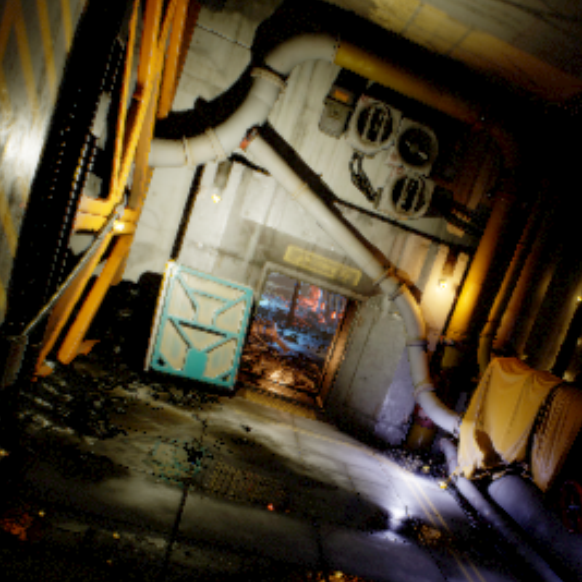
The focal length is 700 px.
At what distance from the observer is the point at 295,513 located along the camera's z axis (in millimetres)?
8022

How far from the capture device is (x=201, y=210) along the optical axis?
13.4 meters

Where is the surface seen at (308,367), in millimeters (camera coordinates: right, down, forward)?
(558, 2158, 19041)

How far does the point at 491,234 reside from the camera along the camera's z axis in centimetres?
1339

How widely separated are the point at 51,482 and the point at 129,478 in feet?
3.01

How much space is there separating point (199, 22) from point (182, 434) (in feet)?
24.7

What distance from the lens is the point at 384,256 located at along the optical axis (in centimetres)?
1366

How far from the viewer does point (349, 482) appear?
10005mm

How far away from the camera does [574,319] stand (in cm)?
1244

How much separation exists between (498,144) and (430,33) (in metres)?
2.53

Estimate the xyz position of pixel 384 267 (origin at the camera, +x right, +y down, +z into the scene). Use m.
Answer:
(1.84, -0.38, 13.35)

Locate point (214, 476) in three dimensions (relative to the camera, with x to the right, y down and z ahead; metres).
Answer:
(-0.90, 2.30, 8.51)

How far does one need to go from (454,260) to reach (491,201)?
4.71ft

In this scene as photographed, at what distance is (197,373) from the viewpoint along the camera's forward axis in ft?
42.1

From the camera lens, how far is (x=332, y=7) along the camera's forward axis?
1354cm

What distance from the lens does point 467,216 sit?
1393 cm

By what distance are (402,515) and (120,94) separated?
6554 millimetres
